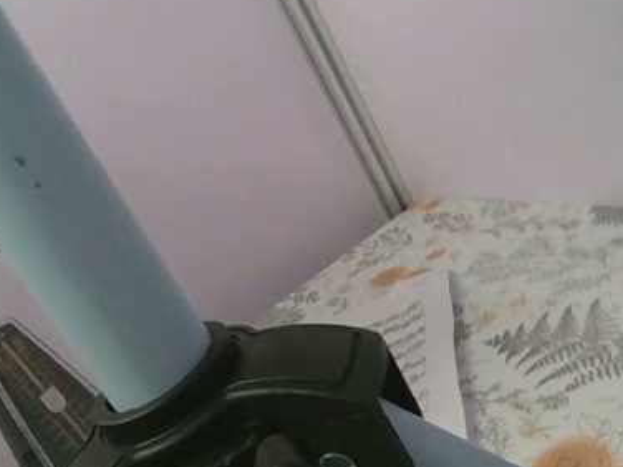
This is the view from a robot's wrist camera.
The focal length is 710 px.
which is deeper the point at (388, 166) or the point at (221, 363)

The point at (388, 166)

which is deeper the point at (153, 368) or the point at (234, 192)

The point at (234, 192)

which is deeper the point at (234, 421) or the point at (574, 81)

The point at (574, 81)

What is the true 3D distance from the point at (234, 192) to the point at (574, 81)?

About 40.2 cm

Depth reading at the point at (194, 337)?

About 9.8 cm

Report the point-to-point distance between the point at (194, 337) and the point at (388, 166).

About 84.7 cm

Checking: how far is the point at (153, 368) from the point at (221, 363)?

About 1.0 cm

